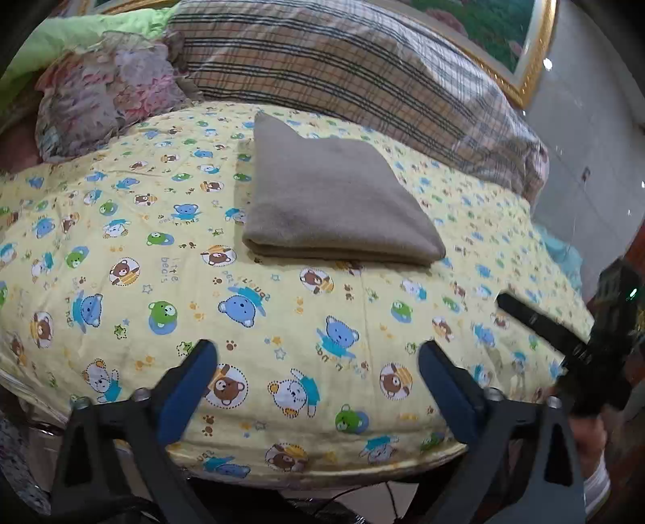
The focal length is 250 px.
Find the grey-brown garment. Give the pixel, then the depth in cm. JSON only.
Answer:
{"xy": [331, 206], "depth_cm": 23.7}

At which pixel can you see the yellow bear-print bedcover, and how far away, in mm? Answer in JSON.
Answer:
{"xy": [282, 323], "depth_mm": 183}

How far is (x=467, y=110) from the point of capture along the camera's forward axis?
0.526 meters

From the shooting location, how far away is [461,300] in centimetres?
27.9

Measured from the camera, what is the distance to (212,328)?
16.3cm

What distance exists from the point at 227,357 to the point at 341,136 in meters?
0.529

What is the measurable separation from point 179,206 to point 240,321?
0.538 feet

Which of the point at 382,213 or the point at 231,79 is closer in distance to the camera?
the point at 382,213

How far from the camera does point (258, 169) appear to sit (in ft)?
0.797

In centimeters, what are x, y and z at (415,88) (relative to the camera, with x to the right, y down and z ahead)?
(26.7, -49.0, 49.8)

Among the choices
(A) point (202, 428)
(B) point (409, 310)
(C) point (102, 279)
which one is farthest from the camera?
(B) point (409, 310)

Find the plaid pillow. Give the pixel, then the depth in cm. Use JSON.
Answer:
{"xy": [343, 73], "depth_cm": 48.0}

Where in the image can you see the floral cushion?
(109,101)

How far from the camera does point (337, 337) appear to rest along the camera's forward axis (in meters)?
0.188

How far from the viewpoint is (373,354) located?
0.187 m

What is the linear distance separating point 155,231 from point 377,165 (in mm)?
315

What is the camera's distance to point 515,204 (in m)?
0.663

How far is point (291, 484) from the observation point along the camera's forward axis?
141mm

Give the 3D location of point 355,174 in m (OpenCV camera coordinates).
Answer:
(0.045, -0.111, 0.270)

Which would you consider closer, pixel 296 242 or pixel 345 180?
pixel 296 242

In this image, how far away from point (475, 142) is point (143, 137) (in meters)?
0.885
